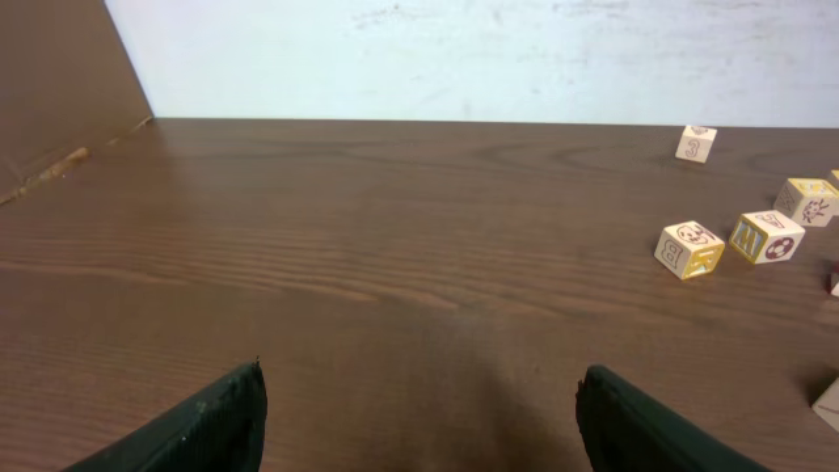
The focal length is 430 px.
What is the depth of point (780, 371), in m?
0.256
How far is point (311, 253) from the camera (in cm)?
37.1
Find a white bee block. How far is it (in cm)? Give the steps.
Position in the image: (698, 137)
Edge pixels: (690, 159), (701, 128)
Size in the image = sqrt((701 - 690)**2 + (159 - 128)**2) = 33 px
Actual size ~ 3.4 cm
Depth = focal length * actual size / size in the image = 430 * 3.4 / 33 = 44.3 cm
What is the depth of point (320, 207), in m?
0.430
